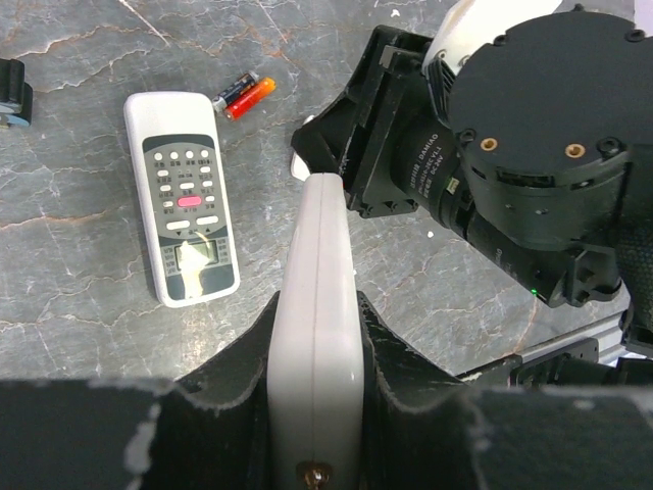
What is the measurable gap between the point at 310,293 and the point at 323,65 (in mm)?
298

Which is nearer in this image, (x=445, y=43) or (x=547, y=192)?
(x=547, y=192)

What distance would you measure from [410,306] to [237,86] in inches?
9.68

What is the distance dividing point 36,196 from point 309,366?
0.781 ft

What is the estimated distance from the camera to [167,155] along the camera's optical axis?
0.879ft

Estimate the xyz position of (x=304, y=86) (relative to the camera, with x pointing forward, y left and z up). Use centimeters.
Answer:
(34.0, 1.7, 12.3)

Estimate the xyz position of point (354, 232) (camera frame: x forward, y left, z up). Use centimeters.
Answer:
(37.3, -2.4, 1.1)

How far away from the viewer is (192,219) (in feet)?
0.911

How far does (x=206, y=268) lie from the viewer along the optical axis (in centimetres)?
28.5

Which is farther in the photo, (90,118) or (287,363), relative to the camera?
(90,118)

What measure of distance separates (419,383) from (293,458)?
0.084ft

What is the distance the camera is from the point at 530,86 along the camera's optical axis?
0.399 ft

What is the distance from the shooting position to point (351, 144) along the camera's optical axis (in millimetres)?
243

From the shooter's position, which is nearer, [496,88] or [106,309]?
[496,88]

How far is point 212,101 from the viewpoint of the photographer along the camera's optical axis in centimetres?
29.4

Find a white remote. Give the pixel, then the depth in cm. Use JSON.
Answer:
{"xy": [184, 199], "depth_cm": 27.4}

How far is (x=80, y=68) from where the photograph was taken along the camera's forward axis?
254 millimetres

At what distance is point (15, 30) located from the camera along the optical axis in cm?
23.6
